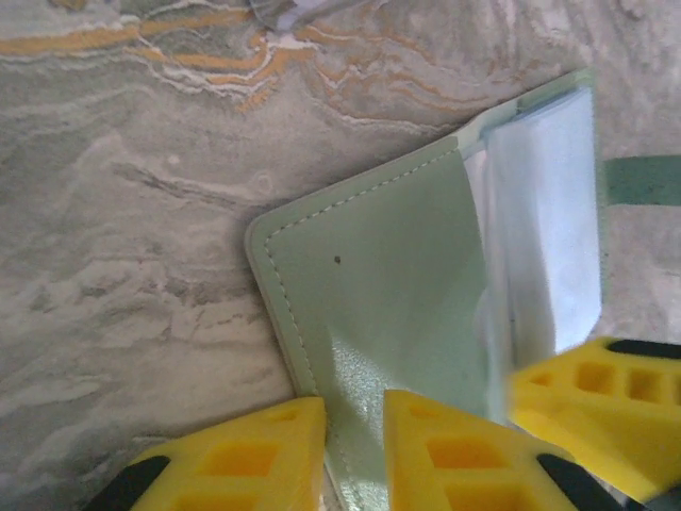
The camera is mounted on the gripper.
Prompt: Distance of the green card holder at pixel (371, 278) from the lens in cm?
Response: 10.0 cm, roughly.

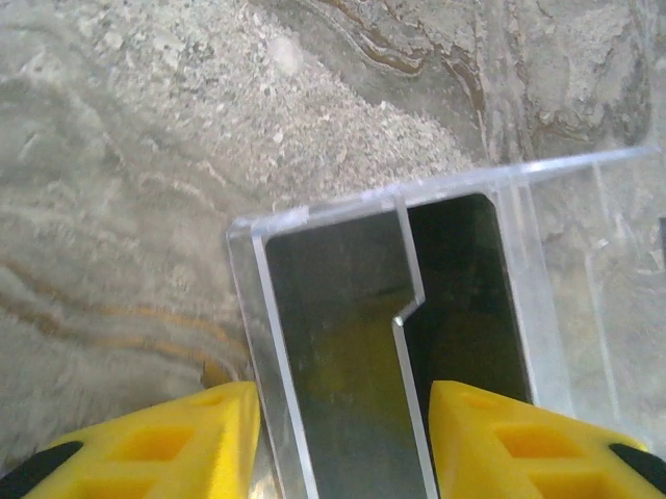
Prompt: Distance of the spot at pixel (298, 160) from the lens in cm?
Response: 12.3 cm, roughly.

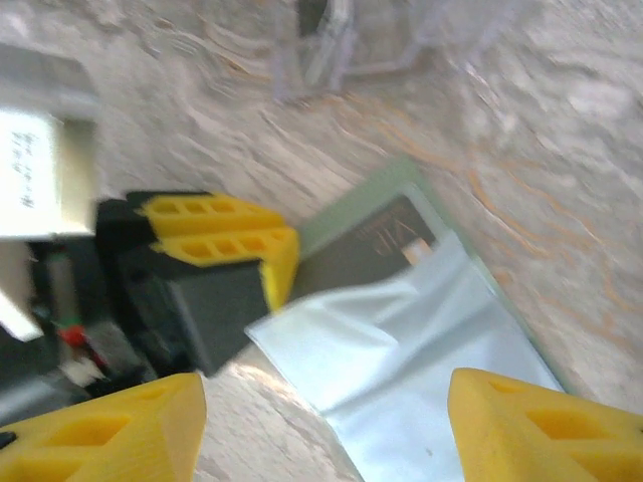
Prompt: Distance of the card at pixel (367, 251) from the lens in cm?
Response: 19.2 cm, roughly.

